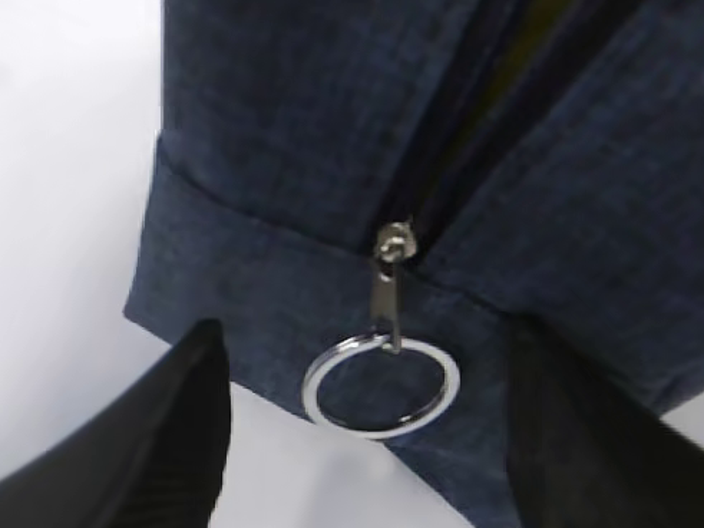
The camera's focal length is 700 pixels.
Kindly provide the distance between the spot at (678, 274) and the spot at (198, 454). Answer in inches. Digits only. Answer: 2.9
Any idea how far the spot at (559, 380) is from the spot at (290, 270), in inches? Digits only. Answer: 2.2
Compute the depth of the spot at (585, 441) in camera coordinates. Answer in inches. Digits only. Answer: 3.3
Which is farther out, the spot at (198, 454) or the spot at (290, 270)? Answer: spot at (290, 270)
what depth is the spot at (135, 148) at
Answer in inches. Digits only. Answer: 11.9
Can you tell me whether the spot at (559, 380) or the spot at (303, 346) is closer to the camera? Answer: spot at (559, 380)
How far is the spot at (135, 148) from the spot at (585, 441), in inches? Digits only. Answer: 10.2
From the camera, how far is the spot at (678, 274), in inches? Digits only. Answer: 3.9
